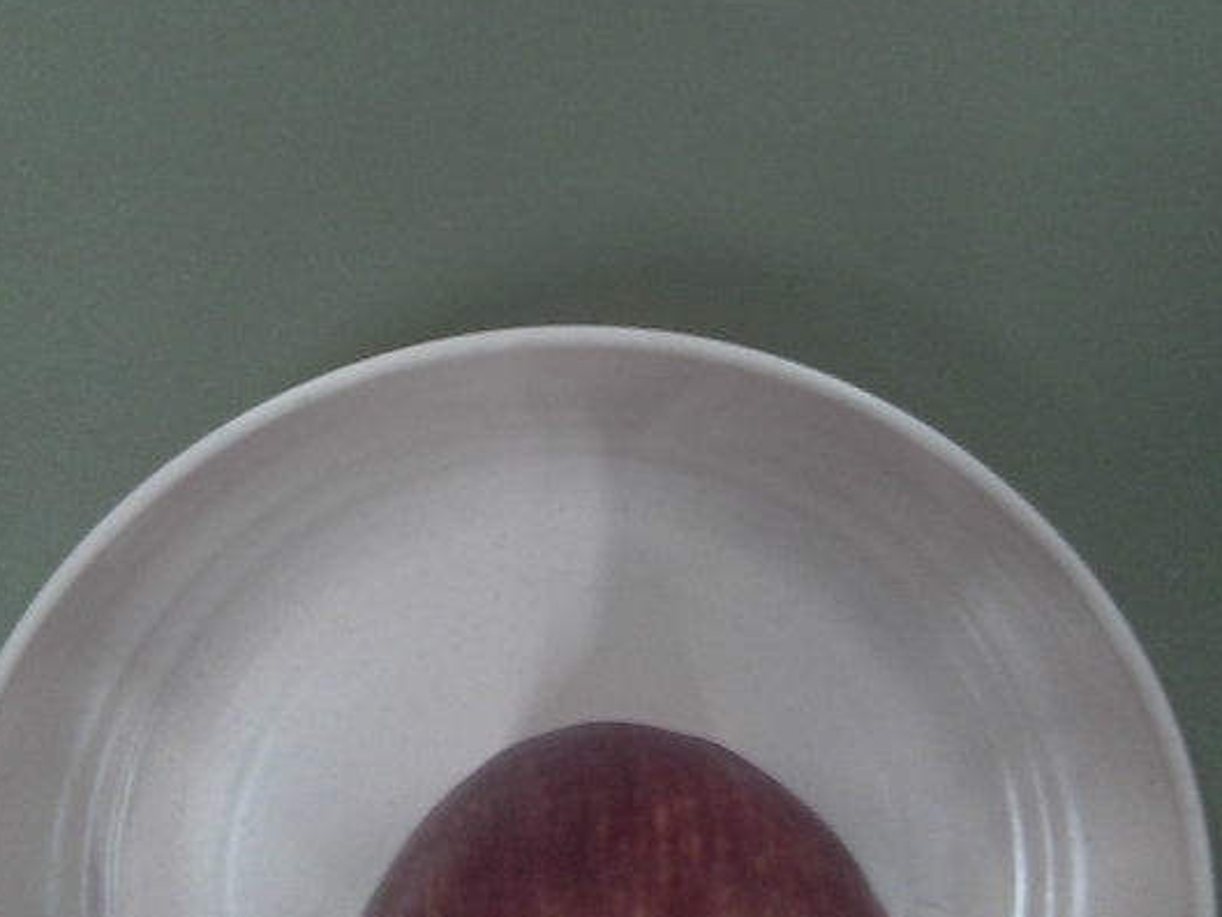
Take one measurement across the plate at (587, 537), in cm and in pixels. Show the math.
Actual span ~ 17.2 cm
Edge pixels: (10, 639), (1133, 639)
Span in the image = 1133 - 10 = 1123 px
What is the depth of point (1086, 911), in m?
0.181
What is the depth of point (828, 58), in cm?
18.7
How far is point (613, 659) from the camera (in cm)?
18.7
